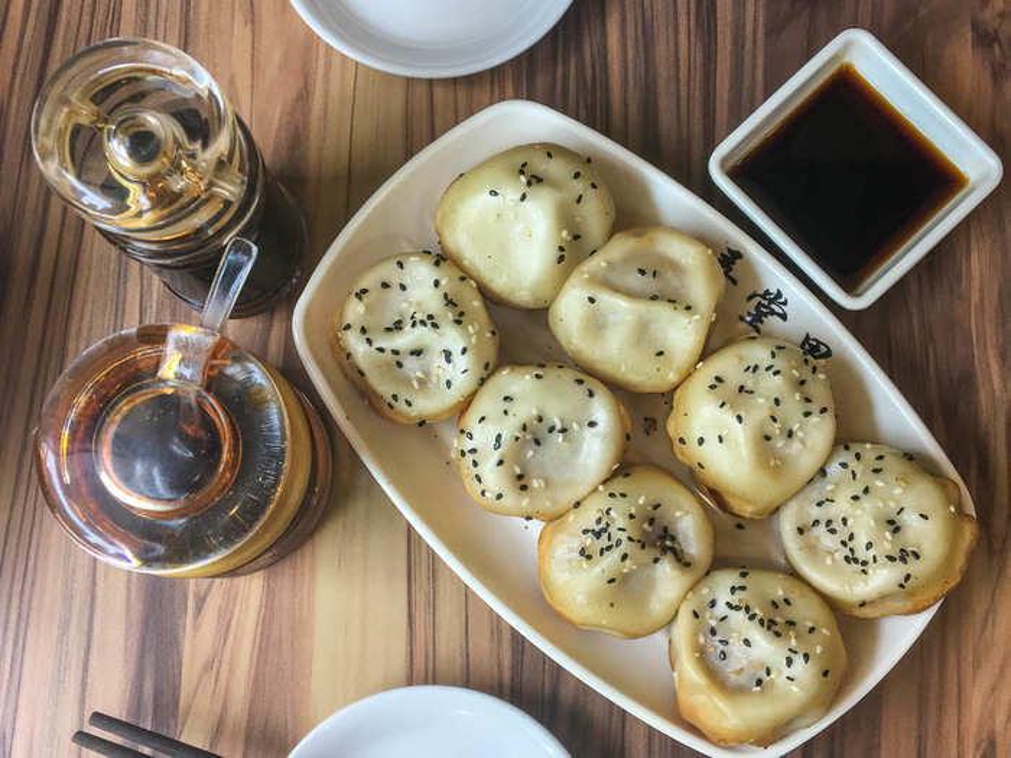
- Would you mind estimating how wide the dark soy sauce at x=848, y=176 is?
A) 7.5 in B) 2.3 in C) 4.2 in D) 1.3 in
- B
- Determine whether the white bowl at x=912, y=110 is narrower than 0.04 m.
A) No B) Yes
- A
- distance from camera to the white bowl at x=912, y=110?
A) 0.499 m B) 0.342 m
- A
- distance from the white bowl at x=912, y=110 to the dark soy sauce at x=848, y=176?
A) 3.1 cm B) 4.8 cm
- A
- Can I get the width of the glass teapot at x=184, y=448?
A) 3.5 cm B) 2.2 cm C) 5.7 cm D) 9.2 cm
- D
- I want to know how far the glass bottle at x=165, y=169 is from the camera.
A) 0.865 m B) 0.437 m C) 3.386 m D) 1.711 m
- B
